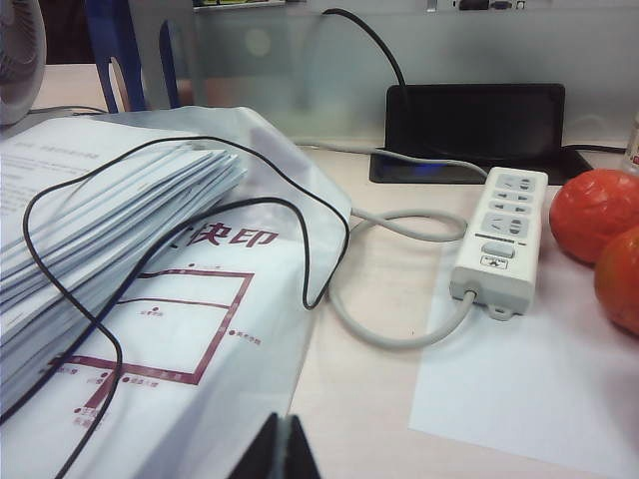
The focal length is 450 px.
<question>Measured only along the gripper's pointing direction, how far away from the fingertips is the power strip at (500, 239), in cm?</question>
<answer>24.6</answer>
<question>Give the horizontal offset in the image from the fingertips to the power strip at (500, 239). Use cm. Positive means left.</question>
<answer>-14.1</answer>
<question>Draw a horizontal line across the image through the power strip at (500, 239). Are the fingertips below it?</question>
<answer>yes</answer>
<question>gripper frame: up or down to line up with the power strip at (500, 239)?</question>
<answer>down</answer>
